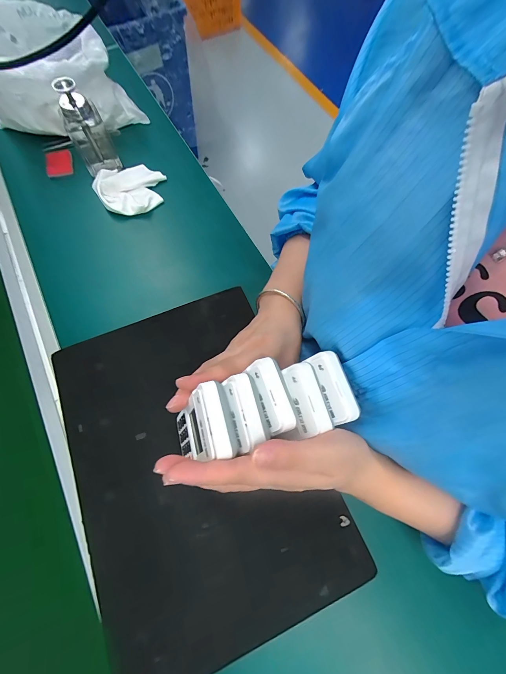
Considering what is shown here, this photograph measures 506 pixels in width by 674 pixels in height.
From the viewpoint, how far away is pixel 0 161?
17.87 inches

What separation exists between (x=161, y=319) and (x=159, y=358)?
5.3cm

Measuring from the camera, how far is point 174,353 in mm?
352

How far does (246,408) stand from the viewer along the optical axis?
0.220 m

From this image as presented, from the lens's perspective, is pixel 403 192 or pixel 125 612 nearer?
pixel 403 192

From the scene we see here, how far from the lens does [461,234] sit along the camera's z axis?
0.161m

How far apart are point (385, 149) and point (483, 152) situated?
0.073 metres

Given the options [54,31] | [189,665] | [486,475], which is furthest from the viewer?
[54,31]

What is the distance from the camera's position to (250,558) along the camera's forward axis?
28.0cm

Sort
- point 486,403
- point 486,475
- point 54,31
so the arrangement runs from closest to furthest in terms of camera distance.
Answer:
point 486,403, point 486,475, point 54,31

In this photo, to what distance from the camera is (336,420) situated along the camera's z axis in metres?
0.235

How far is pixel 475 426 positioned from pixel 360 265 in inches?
5.23

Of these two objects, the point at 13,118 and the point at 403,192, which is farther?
the point at 13,118

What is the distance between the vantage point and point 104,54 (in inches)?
17.38

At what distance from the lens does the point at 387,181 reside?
20.5cm

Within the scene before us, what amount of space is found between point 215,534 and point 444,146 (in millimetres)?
367

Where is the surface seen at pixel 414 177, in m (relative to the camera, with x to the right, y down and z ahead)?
(0.107, -0.106, 0.190)

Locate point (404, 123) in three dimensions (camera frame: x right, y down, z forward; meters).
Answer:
(0.101, -0.142, 0.190)

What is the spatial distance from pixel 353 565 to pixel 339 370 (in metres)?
0.198

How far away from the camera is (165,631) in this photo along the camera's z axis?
254 millimetres

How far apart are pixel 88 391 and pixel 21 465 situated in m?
0.504

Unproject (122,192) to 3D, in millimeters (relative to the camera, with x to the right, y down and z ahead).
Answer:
(-202, -225, 442)

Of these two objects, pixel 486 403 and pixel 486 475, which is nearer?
pixel 486 403
